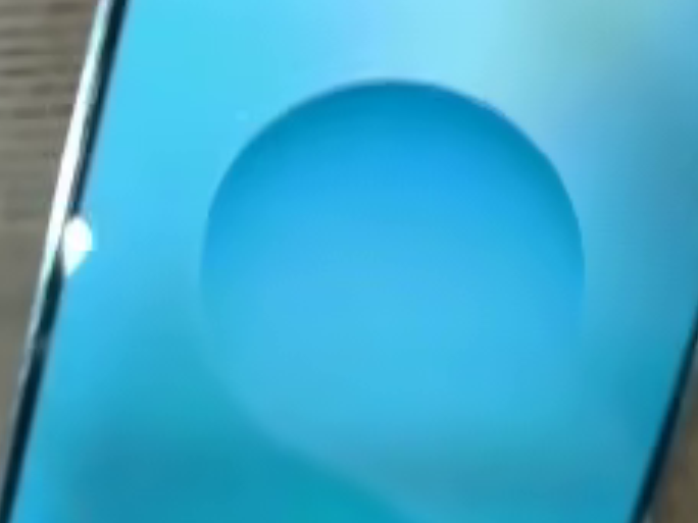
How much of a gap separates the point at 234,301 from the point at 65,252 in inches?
0.72

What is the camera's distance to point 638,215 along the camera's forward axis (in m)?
0.10

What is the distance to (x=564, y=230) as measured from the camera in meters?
0.10

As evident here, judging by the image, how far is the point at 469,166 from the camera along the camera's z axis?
0.10m

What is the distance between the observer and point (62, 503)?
4.40 inches

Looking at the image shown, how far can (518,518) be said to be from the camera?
4.31 inches

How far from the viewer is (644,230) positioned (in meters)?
0.10

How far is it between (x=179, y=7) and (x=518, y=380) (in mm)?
52

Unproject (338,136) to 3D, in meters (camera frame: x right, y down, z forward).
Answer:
(-0.001, -0.013, 0.105)

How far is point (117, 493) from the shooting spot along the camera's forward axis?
111mm

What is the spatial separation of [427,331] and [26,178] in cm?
4.7

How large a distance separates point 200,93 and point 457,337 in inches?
1.45

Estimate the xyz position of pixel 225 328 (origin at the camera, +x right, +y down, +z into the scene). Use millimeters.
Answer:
(-13, 7, 108)

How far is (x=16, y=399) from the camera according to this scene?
11.7 centimetres

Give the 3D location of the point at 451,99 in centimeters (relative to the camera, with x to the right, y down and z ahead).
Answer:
(1.1, -1.7, 10.4)

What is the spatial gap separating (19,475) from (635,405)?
70mm

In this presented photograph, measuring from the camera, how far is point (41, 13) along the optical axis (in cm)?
11.2

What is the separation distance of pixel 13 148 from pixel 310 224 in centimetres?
3.4
